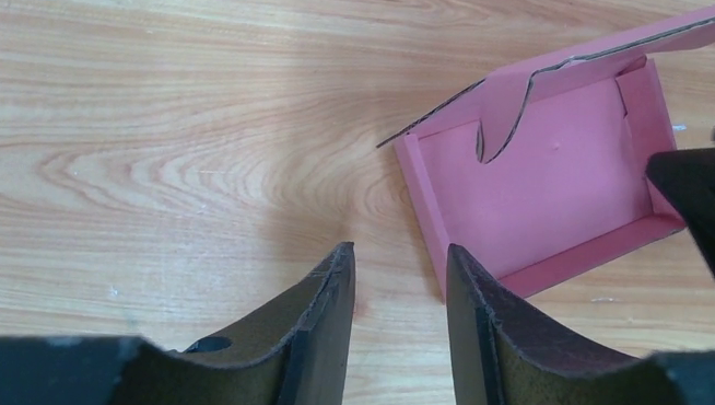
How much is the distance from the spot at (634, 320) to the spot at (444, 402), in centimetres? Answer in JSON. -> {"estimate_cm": 11.0}
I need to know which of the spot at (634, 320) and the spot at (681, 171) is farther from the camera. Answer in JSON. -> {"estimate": "spot at (634, 320)"}
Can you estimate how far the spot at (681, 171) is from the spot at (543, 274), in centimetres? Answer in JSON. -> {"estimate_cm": 7.4}
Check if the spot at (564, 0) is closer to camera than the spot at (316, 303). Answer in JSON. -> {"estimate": false}
